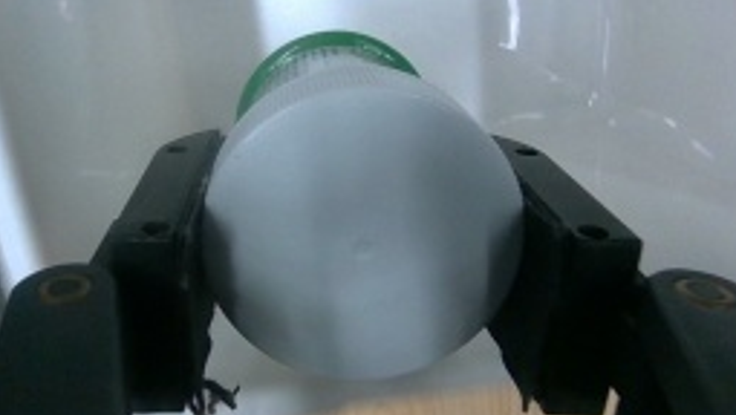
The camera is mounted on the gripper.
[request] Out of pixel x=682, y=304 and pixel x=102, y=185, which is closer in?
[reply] pixel x=682, y=304
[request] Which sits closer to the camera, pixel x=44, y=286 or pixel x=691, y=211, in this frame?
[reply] pixel x=44, y=286
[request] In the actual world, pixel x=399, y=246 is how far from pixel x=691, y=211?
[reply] 0.22 metres
